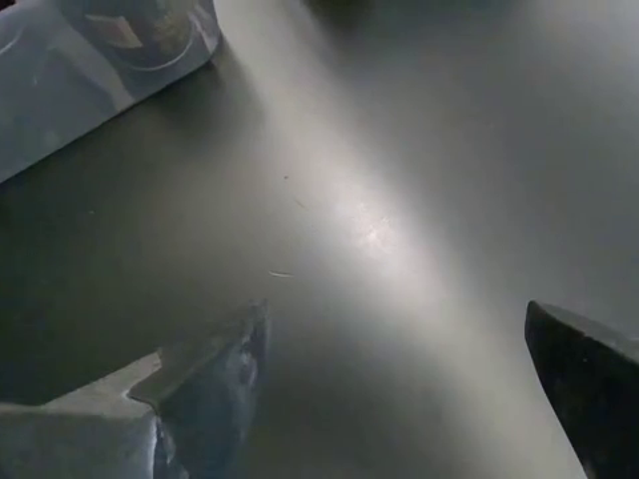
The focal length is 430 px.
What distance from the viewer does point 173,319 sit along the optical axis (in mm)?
216

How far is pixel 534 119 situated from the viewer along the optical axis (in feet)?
0.754

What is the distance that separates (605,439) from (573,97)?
0.219 metres

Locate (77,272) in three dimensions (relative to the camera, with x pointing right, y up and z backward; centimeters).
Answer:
(-12.1, -1.6, -22.8)

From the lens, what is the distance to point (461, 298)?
0.206m

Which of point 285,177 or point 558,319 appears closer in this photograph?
point 558,319

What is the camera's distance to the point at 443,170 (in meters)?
0.226

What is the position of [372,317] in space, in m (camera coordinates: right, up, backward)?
(0.026, -0.038, -0.208)

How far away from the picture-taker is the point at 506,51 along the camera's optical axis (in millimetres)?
244

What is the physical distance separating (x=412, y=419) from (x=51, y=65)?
0.224 metres

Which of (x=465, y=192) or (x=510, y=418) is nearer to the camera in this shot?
(x=510, y=418)

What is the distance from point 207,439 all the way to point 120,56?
0.657 ft

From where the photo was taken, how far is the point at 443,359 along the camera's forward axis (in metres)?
0.199

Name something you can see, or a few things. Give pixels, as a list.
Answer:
- clear bin [36, 92]

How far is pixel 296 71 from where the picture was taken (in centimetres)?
25.1

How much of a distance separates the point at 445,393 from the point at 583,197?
0.126 metres

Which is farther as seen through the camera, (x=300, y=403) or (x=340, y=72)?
(x=340, y=72)

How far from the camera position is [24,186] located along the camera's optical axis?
24.4 centimetres
